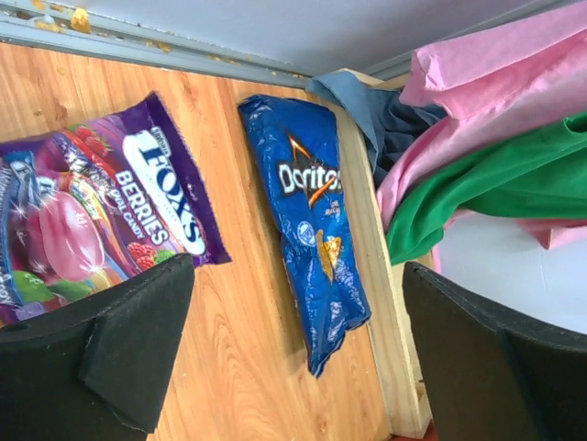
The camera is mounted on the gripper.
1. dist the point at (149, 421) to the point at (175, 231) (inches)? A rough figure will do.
Just about 6 in.
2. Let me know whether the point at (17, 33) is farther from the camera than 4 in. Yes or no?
yes
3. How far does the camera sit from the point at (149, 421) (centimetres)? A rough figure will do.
That's 11 cm.
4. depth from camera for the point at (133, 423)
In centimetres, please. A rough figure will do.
I'd estimate 10 cm.
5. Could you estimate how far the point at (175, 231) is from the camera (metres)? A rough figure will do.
0.26 m, roughly.
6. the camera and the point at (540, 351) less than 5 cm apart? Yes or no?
no
